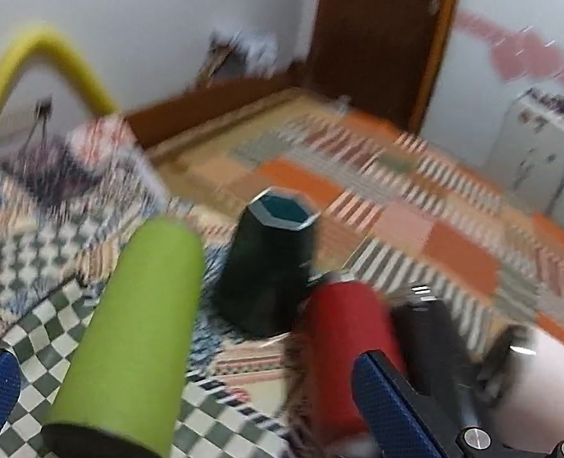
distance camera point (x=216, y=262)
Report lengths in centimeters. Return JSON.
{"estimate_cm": 33}
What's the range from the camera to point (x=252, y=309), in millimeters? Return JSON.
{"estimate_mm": 272}
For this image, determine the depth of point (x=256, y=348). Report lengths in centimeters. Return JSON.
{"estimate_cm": 27}
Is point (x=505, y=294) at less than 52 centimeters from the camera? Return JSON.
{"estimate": false}
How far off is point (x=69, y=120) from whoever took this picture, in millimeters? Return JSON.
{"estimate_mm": 1261}
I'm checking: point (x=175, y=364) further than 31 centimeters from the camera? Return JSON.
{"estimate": false}
